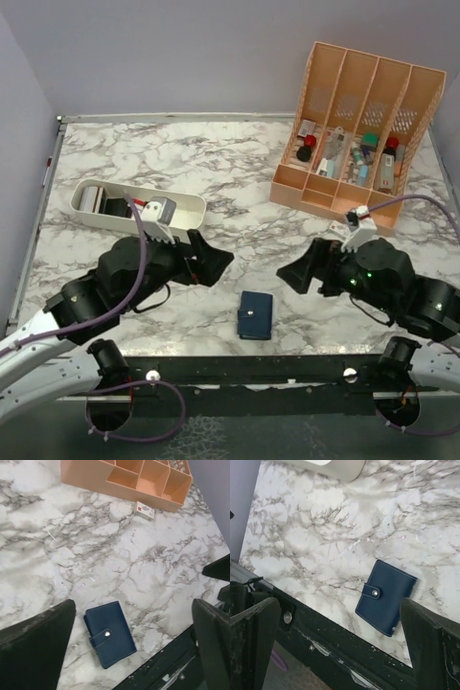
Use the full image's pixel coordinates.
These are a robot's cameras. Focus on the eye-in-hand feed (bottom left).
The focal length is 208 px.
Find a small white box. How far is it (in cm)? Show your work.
Position in the image: (145, 509)
Opposite edges: (134, 506), (154, 516)
Apparent size = √((154 - 134)² + (516 - 506)²) = 22 px
Real size ≈ 5.8 cm
Depth = focal length × real size / apparent size = 208 × 5.8 / 22 = 54.8 cm
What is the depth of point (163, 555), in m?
0.539
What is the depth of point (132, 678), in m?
0.392
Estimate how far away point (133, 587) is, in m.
0.455
